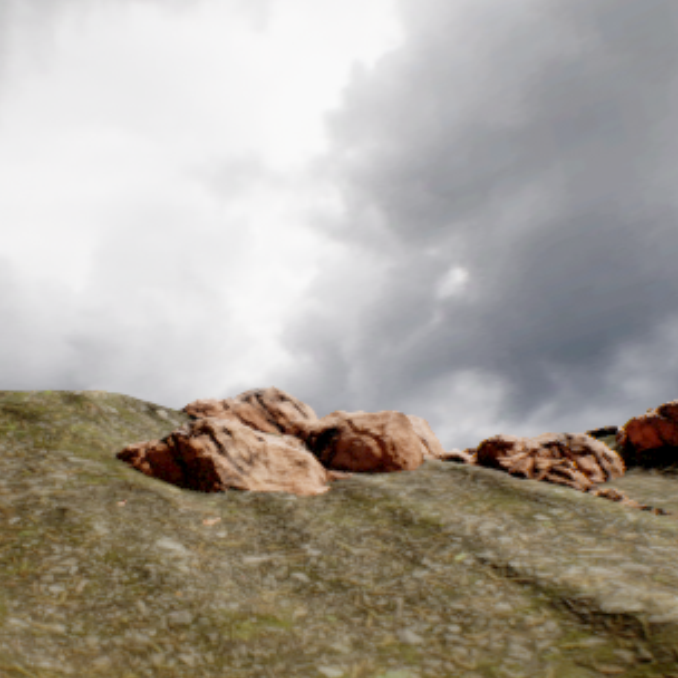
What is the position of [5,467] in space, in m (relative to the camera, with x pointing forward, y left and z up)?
(52.68, 26.39, -10.33)

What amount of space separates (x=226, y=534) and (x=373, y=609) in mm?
13169

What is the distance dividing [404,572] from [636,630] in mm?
11726

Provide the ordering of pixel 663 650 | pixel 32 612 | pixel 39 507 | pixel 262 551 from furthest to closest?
pixel 39 507 > pixel 262 551 > pixel 32 612 > pixel 663 650

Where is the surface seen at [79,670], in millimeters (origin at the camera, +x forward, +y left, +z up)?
(27266, 10710, -13729)

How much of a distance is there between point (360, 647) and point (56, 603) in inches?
579

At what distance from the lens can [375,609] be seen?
34.6 metres

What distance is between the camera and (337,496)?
170ft

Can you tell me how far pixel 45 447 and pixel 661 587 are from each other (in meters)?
47.1

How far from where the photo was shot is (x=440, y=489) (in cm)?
5243

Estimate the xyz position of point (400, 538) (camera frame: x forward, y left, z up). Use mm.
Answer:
(42856, -3433, -12211)

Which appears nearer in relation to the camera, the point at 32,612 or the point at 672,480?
the point at 32,612

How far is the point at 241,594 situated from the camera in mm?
35257

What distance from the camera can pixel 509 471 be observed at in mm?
57806

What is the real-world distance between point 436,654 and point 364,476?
89.2 feet

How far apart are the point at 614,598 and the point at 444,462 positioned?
29.0 metres

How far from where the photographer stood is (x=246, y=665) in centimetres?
2870

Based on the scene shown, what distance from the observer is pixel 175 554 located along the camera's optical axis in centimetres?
3892

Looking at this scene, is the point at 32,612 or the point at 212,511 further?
the point at 212,511

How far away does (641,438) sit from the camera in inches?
2737

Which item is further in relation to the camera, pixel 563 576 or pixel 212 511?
pixel 212 511

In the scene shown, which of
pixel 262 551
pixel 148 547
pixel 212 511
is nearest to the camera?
pixel 148 547

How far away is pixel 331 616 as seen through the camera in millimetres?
33710
